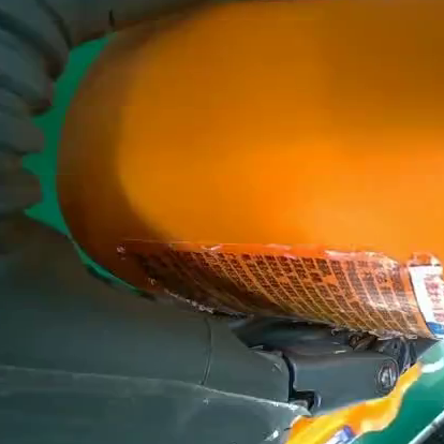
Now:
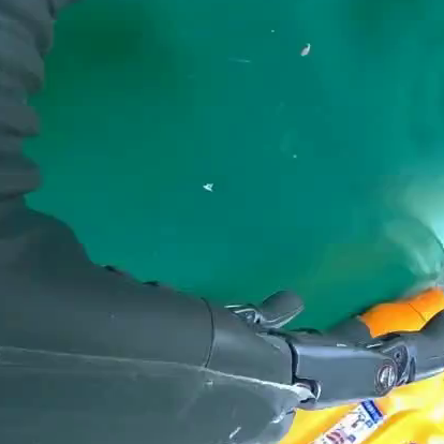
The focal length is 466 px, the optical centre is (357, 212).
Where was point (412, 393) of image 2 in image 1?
hidden
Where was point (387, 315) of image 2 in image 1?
hidden
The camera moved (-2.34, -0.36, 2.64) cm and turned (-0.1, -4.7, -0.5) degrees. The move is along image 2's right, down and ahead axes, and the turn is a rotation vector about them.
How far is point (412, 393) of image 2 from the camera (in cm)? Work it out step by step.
Match in image 1: hidden, so can't triangulate
Depth by eye ≈ 36.4 cm
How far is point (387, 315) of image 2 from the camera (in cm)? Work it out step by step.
Match in image 1: hidden, so can't triangulate
Depth by eye ≈ 31.9 cm
